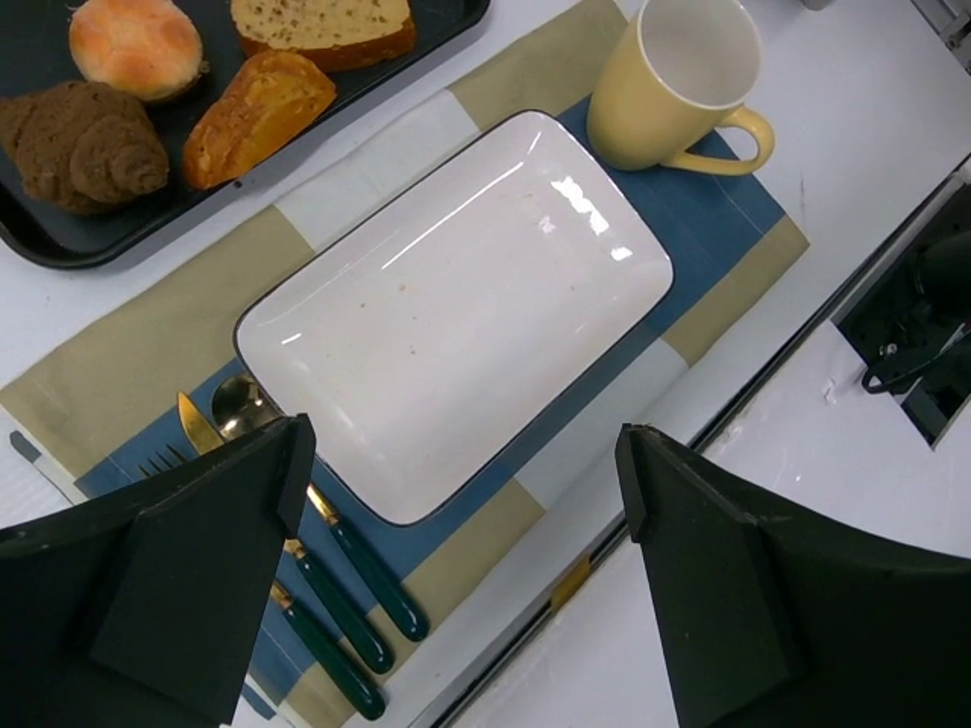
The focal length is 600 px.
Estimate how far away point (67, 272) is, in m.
0.333
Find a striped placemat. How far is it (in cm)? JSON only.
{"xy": [96, 401], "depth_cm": 32.2}
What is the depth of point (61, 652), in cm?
6.7
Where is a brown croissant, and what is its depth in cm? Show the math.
Location: (85, 150)
Endpoints: (17, 165), (152, 128)
Span in the image = sqrt((152 - 17)^2 + (165 - 128)^2) = 140 px
Real span ≈ 6.9 cm
Depth = focal length * real span / span in the image = 600 * 6.9 / 140 = 29.6 cm
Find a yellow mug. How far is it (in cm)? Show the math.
Location: (678, 75)
Endpoints: (595, 87), (750, 87)
Span in the image = 750 - 595 = 155 px
Real span ≈ 9.3 cm
Depth = focal length * real span / span in the image = 600 * 9.3 / 155 = 36.0 cm
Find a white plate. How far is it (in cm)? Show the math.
Location: (422, 340)
Endpoints: (377, 214), (542, 408)
Span in the image = sqrt((542 - 377)^2 + (408 - 214)^2) = 255 px
Real span ≈ 15.4 cm
Depth = focal length * real span / span in the image = 600 * 15.4 / 255 = 36.2 cm
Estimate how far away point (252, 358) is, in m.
0.326
